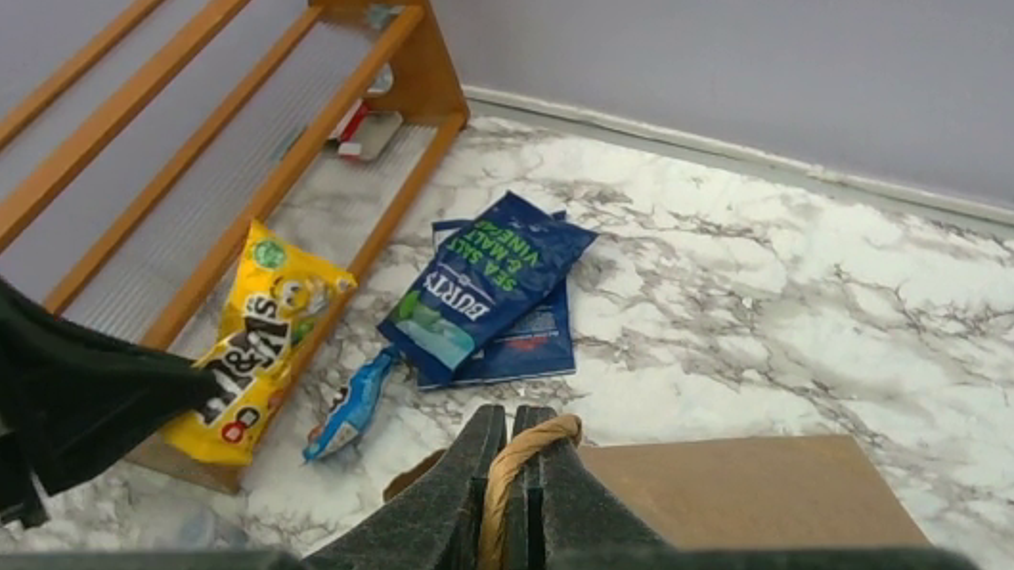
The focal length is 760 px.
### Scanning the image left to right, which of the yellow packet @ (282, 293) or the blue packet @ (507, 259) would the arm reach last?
the blue packet

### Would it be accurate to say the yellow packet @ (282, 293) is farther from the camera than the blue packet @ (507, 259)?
no

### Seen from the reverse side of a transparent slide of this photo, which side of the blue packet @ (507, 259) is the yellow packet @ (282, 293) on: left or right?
right

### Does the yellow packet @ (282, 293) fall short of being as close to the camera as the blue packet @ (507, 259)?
no

